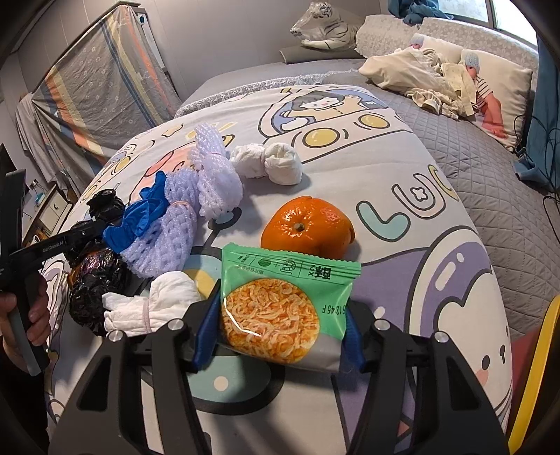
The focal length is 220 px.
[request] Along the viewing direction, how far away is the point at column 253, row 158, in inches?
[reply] 7.6 inches
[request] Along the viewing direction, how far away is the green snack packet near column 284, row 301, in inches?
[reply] 3.8 inches
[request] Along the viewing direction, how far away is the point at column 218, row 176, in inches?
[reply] 7.0 inches
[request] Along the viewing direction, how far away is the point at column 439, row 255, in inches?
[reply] 4.9 inches
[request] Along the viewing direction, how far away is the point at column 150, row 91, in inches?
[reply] 50.2 inches
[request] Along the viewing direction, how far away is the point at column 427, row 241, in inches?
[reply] 5.3 inches
